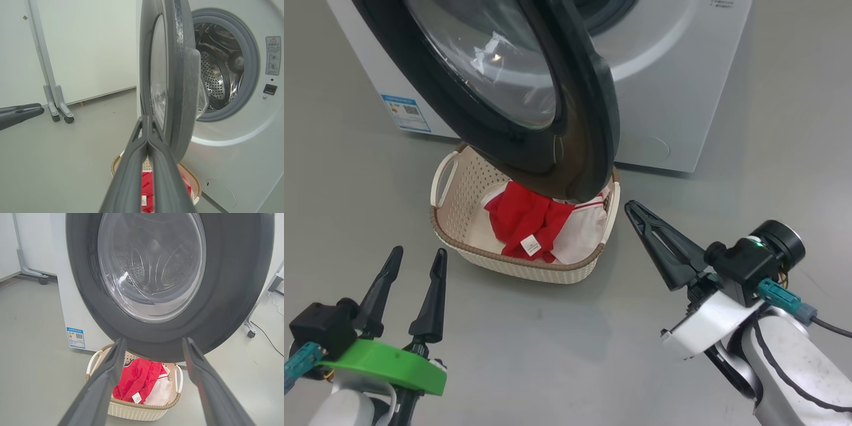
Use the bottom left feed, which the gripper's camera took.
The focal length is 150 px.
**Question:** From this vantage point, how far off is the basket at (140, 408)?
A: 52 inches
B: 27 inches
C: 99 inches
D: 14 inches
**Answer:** D: 14 inches

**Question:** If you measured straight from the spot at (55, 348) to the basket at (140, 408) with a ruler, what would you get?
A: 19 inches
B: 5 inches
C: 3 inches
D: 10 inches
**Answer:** A: 19 inches

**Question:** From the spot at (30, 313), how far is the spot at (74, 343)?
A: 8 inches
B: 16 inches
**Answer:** B: 16 inches

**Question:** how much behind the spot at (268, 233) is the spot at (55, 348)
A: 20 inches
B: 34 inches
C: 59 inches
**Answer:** A: 20 inches

